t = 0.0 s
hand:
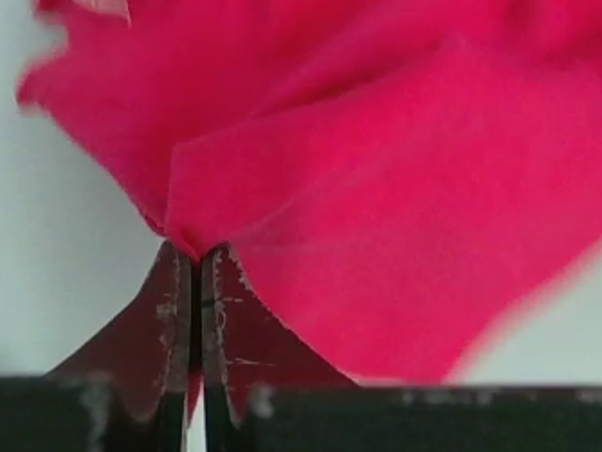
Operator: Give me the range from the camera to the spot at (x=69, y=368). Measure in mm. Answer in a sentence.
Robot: The distance between the lens and the spot at (x=69, y=368) is 83 mm.
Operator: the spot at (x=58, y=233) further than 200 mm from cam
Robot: yes
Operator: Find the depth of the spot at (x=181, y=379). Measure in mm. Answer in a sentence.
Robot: The camera's distance to the spot at (x=181, y=379) comes out to 81 mm.
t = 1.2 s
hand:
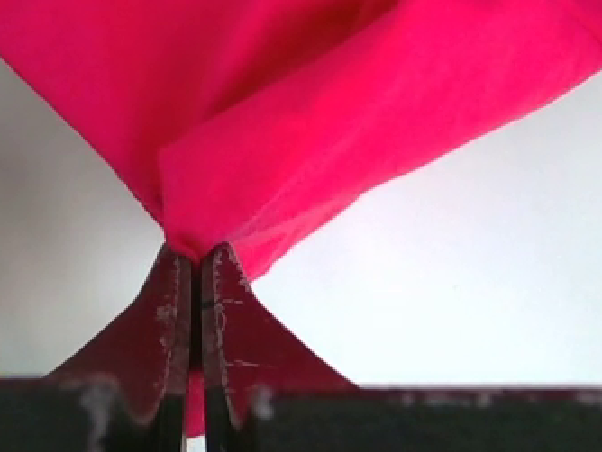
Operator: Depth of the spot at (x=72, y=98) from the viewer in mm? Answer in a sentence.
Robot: The z-distance from the camera to the spot at (x=72, y=98) is 219 mm.
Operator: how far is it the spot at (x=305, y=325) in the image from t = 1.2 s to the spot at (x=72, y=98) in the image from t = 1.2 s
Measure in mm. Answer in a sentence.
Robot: The estimated distance from the spot at (x=72, y=98) in the image from t = 1.2 s to the spot at (x=305, y=325) in the image from t = 1.2 s is 136 mm.
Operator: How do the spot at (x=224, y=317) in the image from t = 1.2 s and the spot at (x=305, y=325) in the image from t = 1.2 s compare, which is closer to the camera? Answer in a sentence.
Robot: Looking at the spot at (x=224, y=317) in the image from t = 1.2 s and the spot at (x=305, y=325) in the image from t = 1.2 s, what sits nearer the lens is the spot at (x=224, y=317) in the image from t = 1.2 s.
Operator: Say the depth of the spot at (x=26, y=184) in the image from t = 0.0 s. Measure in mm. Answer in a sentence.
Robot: Judging by eye, the spot at (x=26, y=184) in the image from t = 0.0 s is 381 mm from the camera.
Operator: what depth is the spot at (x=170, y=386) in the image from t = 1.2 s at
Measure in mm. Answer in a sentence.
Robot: The estimated depth of the spot at (x=170, y=386) in the image from t = 1.2 s from the camera is 76 mm.
